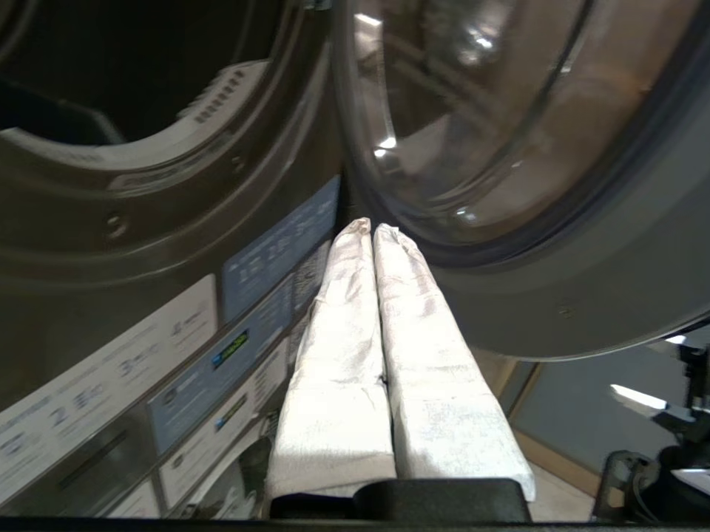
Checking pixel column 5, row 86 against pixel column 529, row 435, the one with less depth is pixel column 5, row 86.
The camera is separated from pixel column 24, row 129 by 32.5 cm.
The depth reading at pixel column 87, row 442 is 44.4 cm.
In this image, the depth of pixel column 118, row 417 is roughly 47.2 cm.
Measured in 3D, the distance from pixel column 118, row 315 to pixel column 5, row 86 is 20.8 cm.
